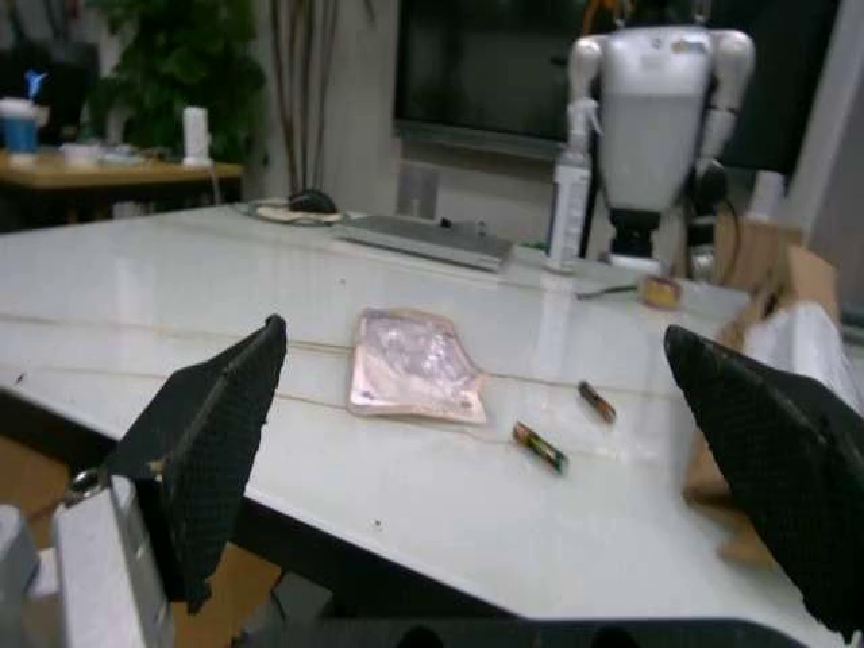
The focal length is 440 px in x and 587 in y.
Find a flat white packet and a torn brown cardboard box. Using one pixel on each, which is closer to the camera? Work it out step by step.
Flat white packet: pixel (416, 365), depth ≈ 39.6 cm
Torn brown cardboard box: pixel (790, 290), depth ≈ 33.4 cm
Depths: 33.4 < 39.6
Answer: torn brown cardboard box
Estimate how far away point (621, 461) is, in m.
0.316
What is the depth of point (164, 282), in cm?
51.0
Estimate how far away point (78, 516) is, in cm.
6.2
